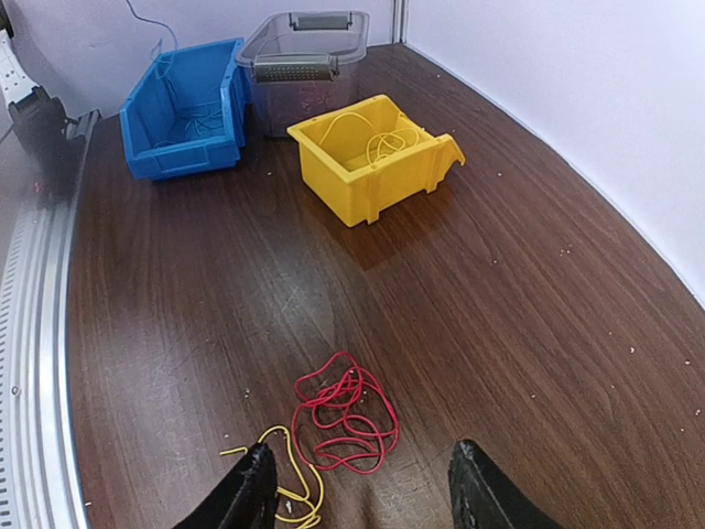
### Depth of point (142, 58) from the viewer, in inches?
23.7 inches.

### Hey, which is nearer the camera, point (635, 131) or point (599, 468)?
Point (599, 468).

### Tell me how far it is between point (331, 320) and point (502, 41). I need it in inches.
22.1 inches.

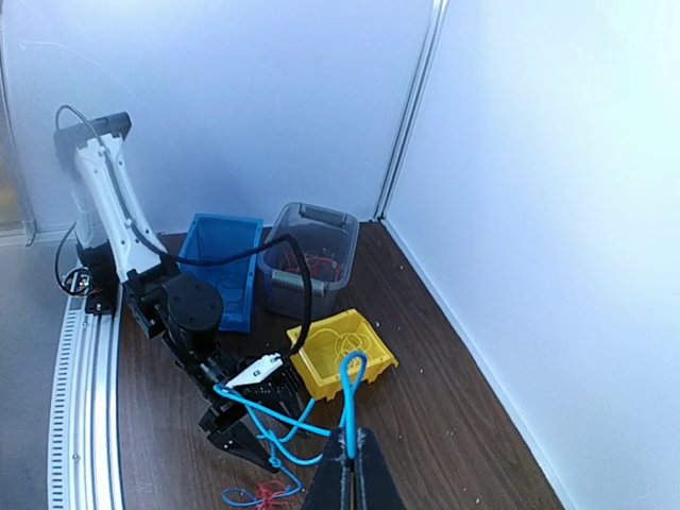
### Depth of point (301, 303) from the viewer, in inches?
26.6 inches.

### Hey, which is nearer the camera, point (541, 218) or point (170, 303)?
Point (170, 303).

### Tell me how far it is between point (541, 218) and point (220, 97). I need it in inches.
28.1 inches.

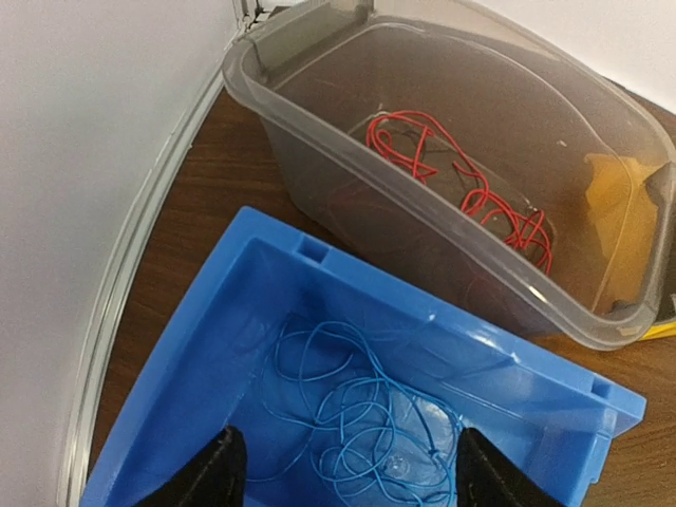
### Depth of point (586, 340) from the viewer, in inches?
4.3 inches.

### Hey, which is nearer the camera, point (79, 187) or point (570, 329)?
Point (570, 329).

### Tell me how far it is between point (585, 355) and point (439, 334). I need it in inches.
7.4 inches.

